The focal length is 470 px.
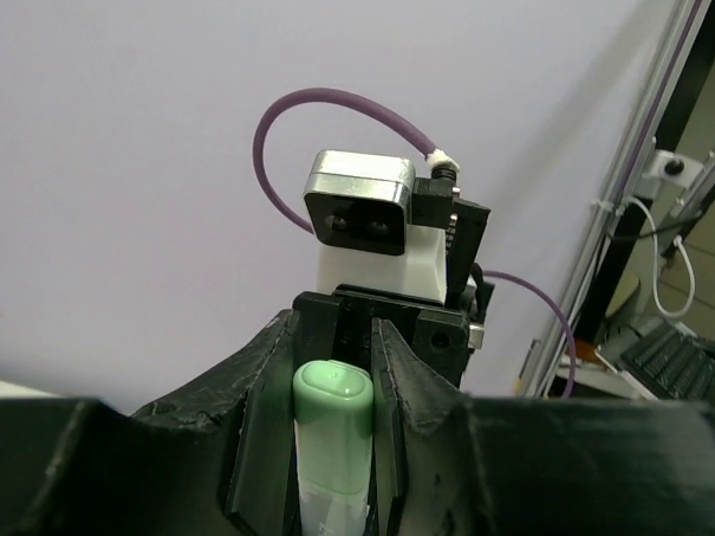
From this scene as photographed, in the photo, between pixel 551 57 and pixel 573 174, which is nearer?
pixel 551 57

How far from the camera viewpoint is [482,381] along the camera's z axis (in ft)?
2.56

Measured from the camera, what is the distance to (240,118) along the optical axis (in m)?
0.69

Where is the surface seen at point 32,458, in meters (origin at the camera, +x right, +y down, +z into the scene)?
(-0.022, 0.013, 0.031)

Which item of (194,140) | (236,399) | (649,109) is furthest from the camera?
(194,140)

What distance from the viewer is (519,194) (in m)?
0.69

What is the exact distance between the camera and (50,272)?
795mm

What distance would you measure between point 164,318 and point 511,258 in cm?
58.8

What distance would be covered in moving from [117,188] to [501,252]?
0.62 metres

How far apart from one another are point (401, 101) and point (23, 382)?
33.55 inches

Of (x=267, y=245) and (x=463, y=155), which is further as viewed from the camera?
(x=267, y=245)

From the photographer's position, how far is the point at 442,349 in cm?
18.5

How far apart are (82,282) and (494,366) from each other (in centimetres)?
72.0

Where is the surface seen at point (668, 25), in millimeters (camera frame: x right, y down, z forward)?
(411, -320, 615)

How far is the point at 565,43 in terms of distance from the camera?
629 mm

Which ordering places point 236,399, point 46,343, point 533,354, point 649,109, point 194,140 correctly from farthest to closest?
point 46,343 > point 533,354 > point 194,140 > point 649,109 > point 236,399

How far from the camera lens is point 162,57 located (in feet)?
2.23

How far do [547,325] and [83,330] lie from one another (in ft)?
2.63

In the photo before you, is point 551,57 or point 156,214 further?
point 156,214

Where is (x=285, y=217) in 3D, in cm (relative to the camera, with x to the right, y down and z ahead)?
(-11.3, -8.0, 73.3)

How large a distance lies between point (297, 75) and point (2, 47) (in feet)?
1.49

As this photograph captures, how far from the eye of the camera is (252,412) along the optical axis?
7.9 cm

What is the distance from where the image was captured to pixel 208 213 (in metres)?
0.74
